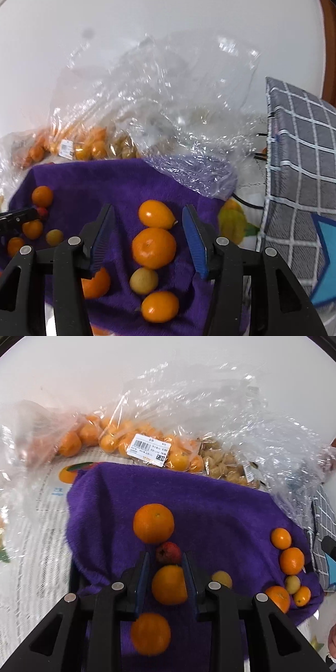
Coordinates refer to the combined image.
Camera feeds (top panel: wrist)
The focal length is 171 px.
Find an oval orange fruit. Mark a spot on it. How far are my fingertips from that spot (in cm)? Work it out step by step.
Where the fingertips would meet: pixel (149, 212), depth: about 12.9 cm
Oval orange fruit: pixel (156, 214), depth: about 17.7 cm
Forward = object depth - fingertip depth = 17.7 - 12.9 = 4.8 cm
Right of the fingertips: about 0.7 cm
Down from the fingertips: about 1.6 cm
Total distance = sqrt(forward^2 + right^2 + down^2) = sqrt(4.8^2 + 0.7^2 + 1.6^2) = 5.1 cm
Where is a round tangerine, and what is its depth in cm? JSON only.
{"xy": [152, 247], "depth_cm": 14.2}
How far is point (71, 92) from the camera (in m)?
0.31
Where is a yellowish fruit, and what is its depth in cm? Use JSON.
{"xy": [143, 281], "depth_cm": 13.1}
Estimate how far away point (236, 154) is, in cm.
17.4
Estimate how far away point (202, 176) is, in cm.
18.3
